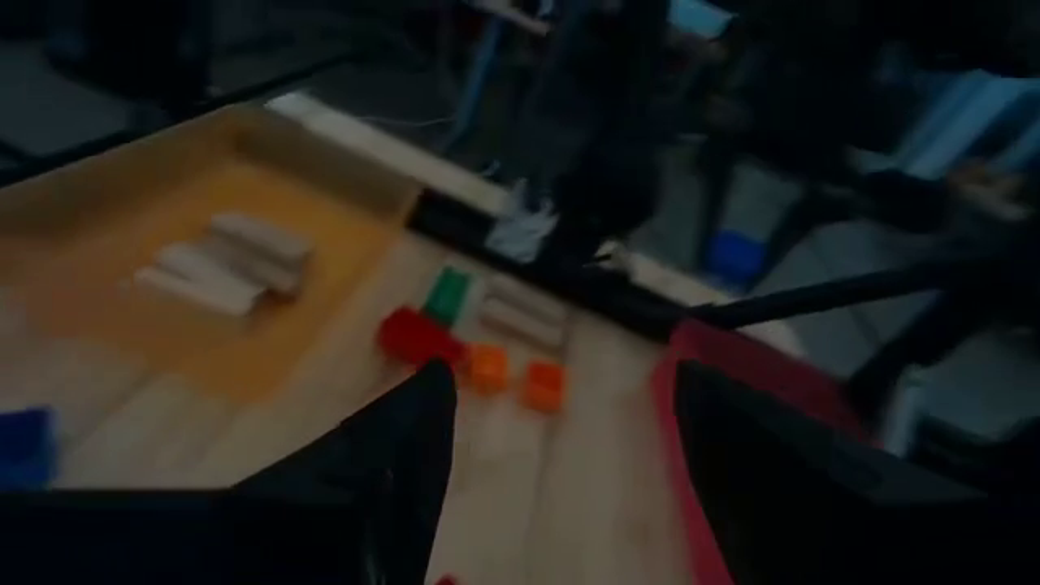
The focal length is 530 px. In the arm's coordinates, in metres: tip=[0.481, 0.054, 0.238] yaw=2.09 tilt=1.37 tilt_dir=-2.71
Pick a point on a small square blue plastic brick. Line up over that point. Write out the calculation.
Small square blue plastic brick: pixel (26, 424)
Where the gripper would land: below the picture
Gap right in the picture ≈ -0.190 m
Gap up in the picture ≈ 0.098 m
Picture right, in the arm's axes = (cos(yaw), sin(yaw)) = (cos(2.09), sin(2.09)) = (-0.496, 0.868)
Picture up, in the arm's axes = (-sin(yaw), cos(yaw)) = (-0.868, -0.496)
Move = gap right * picture right + gap up * picture up = -0.190 * (-0.496, 0.868) + 0.098 * (-0.868, -0.496) = (0.009, -0.214) m
New position = tip + move = (0.481, 0.054) + (0.009, -0.214) = (0.490, -0.160) m
Distance to move = sqrt(0.009^2 + (-0.214)^2) = 0.214 m
Lined up to begin with (within 0.02 m)? 0.214 >= 0.02, so no
